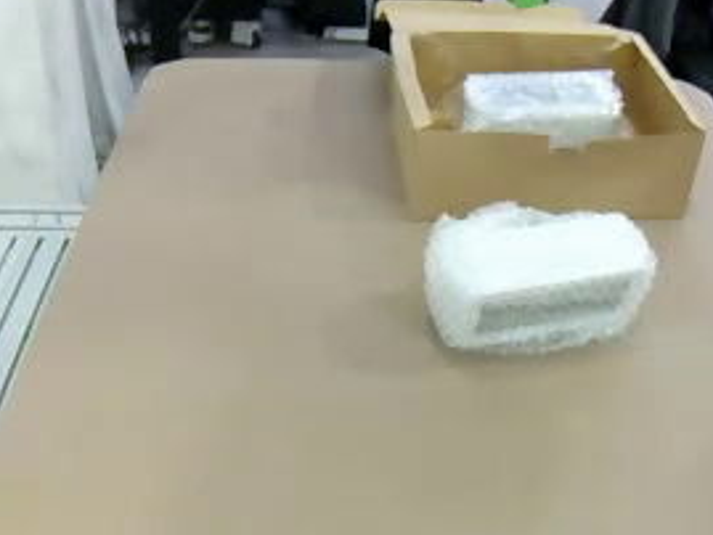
Which object lies further away from the lens, the surface at column 637, row 390 or the box seen at column 542, row 176? Tell me briefly.
Answer:
Looks like the box seen at column 542, row 176.
Work out whether the surface at column 284, row 313 or the surface at column 131, row 517 is the more distant one. Tell me briefly.
Answer:
Looks like the surface at column 284, row 313.
Is the surface at column 470, row 83 less than 200 centimetres from the camera?
Answer:
yes
